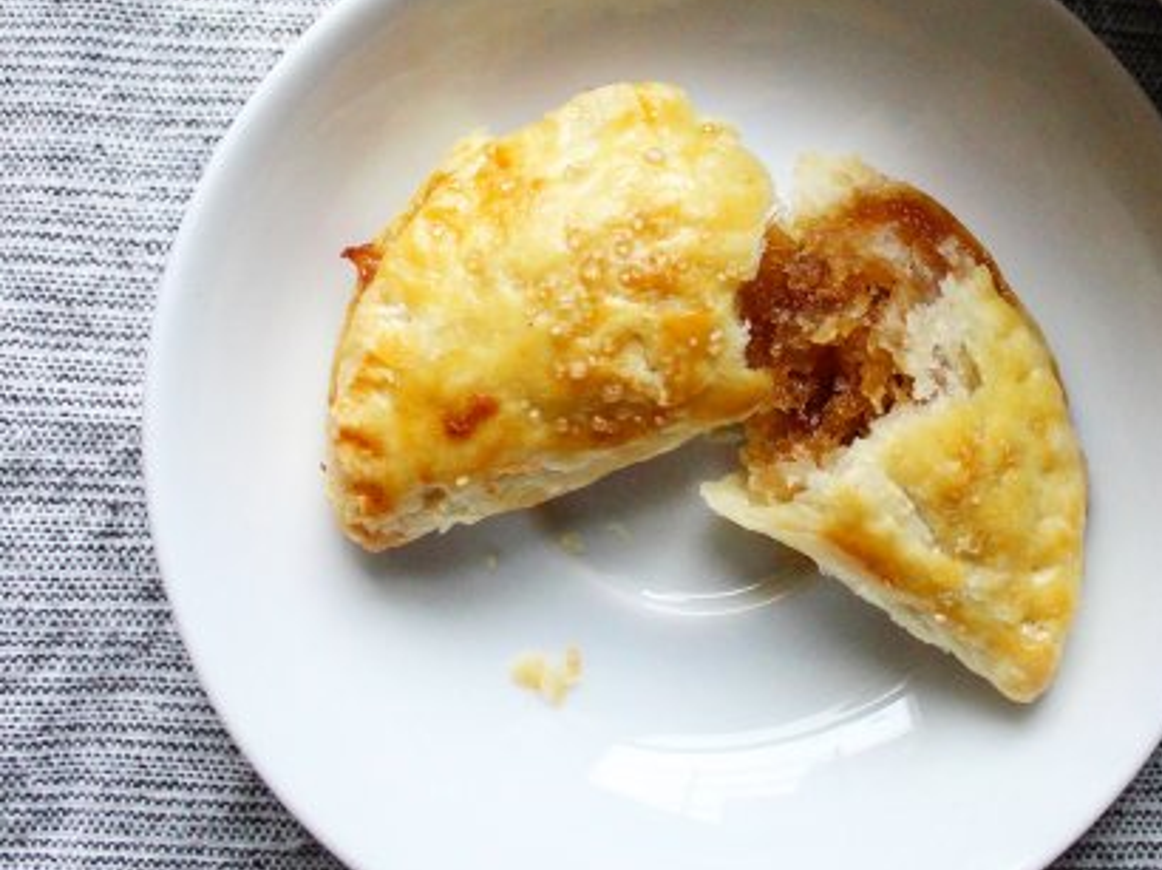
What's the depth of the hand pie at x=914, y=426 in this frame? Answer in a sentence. From where the picture was taken, the hand pie at x=914, y=426 is about 0.389 metres away.
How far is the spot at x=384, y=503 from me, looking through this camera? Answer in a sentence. From the lens, the spot at x=384, y=503 is about 0.384 metres away.
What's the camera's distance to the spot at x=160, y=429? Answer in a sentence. The spot at x=160, y=429 sits 0.390 metres from the camera.
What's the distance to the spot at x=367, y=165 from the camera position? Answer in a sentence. The distance between the camera and the spot at x=367, y=165 comes out to 0.404 metres.
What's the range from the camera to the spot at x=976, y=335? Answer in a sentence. The spot at x=976, y=335 appears at a camera distance of 0.391 metres.
